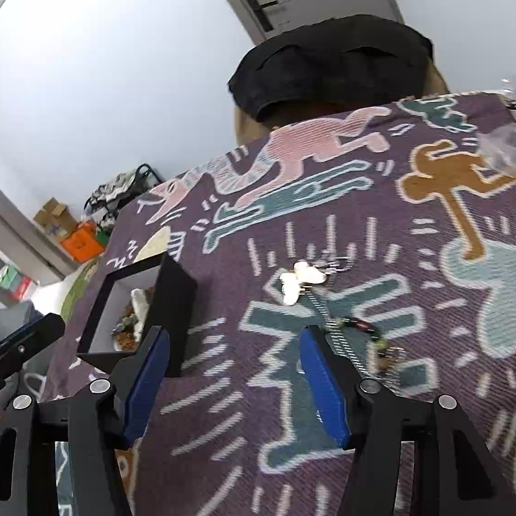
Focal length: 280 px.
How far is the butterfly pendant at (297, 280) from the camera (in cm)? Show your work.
Real size ≈ 3.8 cm
Edges: (282, 292), (316, 267)
Apparent size = √((316 − 282)² + (292 − 267)²) = 42 px
Depth = focal length × real size / apparent size = 280 × 3.8 / 42 = 25.3 cm
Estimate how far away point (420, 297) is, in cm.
18.3
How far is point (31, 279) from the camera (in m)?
3.024
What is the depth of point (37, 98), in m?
1.433
